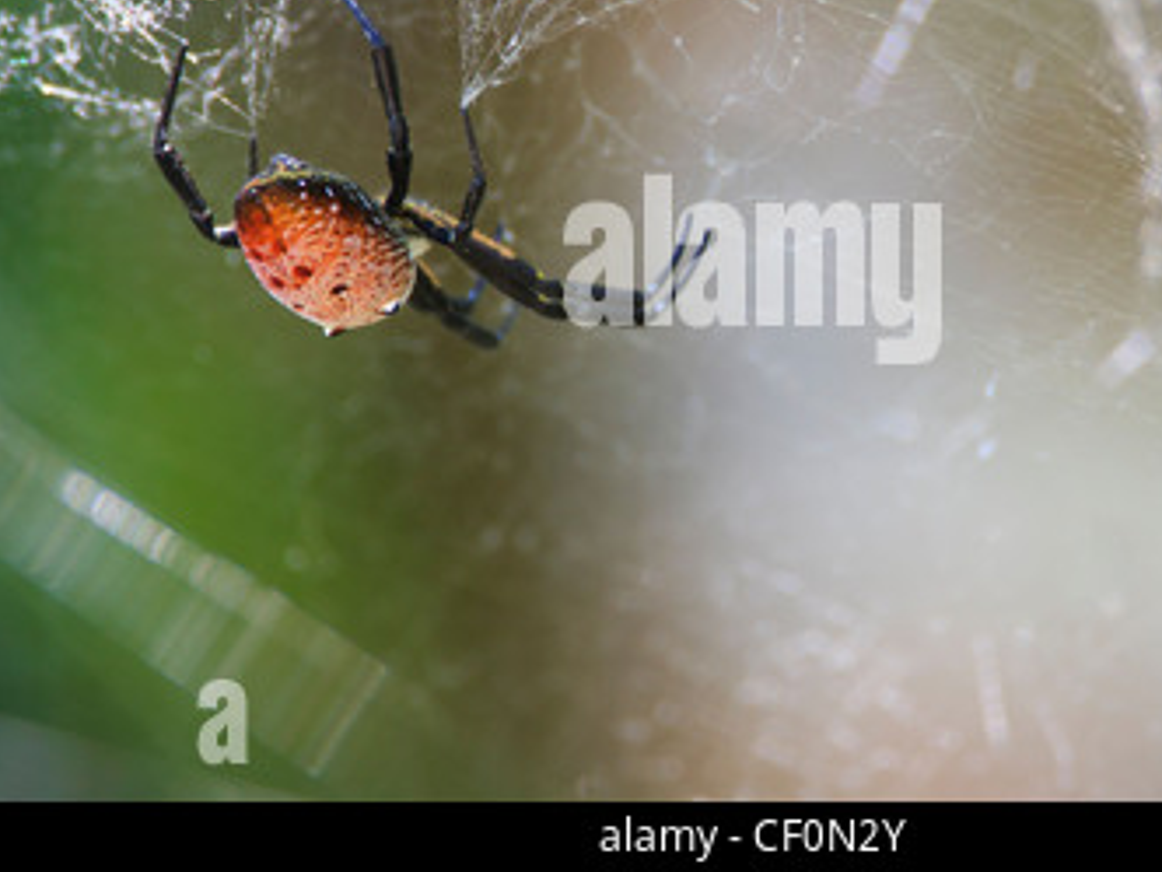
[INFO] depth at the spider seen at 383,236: 82 mm
